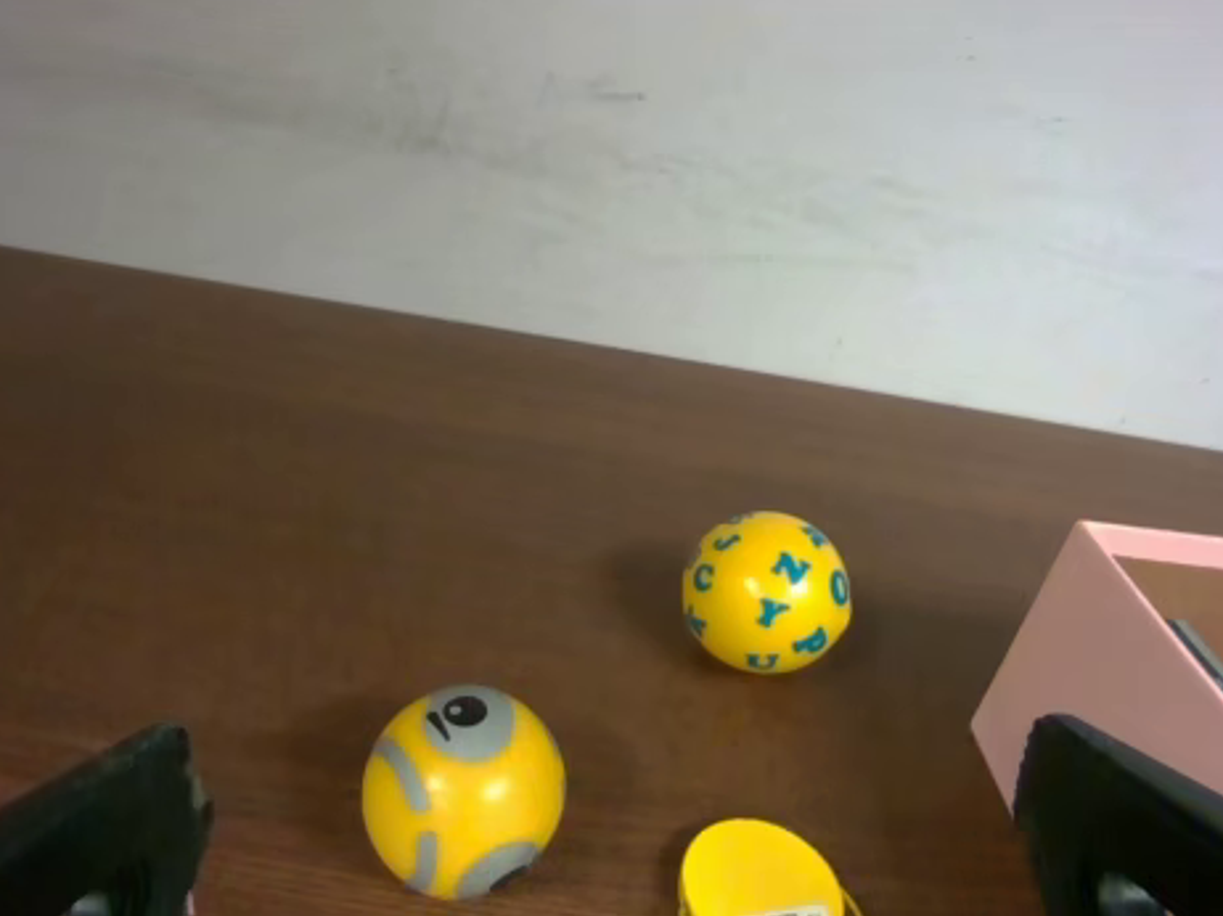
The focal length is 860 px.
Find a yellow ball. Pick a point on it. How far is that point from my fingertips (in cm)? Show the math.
Where the fingertips would meet: pixel (611, 767), depth ≈ 9.5 cm
Yellow ball: pixel (467, 763), depth ≈ 22.7 cm
Ahead = object depth - fingertip depth = 22.7 - 9.5 = 13.2 cm
Right of the fingertips ≈ -4.0 cm
Down from the fingertips ≈ 4.6 cm
Distance = √(ahead² + right² + down²) = √(13.2² + (-4.0)² + 4.6²) = 14.5 cm
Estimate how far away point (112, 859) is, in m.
0.078
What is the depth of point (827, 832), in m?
0.294
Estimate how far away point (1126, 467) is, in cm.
58.3
